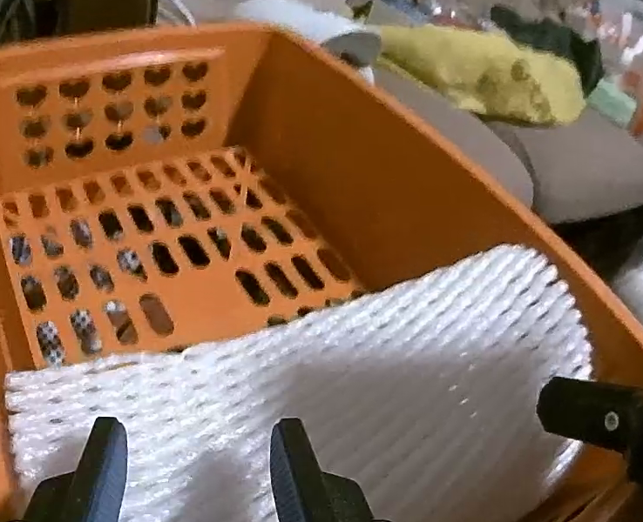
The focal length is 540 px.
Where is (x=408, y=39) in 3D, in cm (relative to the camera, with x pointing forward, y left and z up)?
(79.1, -15.0, 34.5)

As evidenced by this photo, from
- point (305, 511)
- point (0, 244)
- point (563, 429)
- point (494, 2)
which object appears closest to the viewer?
point (305, 511)

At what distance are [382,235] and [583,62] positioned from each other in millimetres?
1043

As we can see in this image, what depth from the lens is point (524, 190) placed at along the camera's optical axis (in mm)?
751

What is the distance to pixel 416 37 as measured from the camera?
78.6 cm

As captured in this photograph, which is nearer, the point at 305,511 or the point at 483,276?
the point at 305,511

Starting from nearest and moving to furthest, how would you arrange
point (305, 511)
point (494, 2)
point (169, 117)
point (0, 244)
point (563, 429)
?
point (305, 511), point (563, 429), point (0, 244), point (169, 117), point (494, 2)

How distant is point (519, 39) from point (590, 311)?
1018mm

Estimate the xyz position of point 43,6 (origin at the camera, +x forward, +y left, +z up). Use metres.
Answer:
(0.326, 0.193, 0.195)

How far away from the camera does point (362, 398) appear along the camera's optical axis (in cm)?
16.1

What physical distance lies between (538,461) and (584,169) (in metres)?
0.81

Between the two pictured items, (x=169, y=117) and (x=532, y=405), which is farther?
(x=169, y=117)

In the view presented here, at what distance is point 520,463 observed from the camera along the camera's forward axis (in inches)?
6.50

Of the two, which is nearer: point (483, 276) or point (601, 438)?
point (601, 438)

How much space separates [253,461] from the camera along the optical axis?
0.14 meters

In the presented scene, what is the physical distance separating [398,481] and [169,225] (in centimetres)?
18.3

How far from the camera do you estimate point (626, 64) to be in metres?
1.01

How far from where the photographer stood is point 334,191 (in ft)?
0.97

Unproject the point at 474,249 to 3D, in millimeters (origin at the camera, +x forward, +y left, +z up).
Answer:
(233, -69, 6)

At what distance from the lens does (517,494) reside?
0.17 metres

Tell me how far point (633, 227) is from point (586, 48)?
86.5 cm

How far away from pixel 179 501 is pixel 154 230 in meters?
0.18

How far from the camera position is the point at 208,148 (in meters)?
0.34
